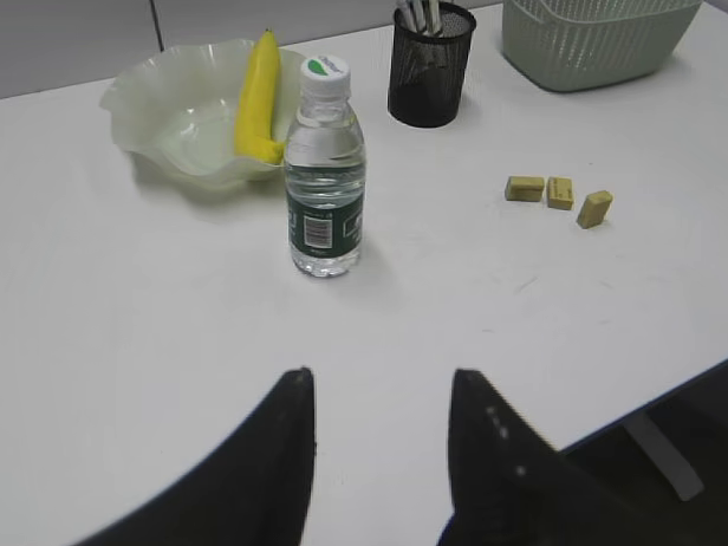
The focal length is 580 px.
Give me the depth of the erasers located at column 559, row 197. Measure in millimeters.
Roughly 529 mm
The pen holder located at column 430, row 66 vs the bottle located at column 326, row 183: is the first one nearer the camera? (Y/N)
N
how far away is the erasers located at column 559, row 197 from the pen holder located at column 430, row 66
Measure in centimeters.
Roughly 17.8 cm
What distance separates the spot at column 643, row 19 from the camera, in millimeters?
Roughly 606 mm
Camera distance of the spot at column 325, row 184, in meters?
Roughly 0.396 m
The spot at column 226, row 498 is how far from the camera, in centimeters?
Roughly 7.5 cm
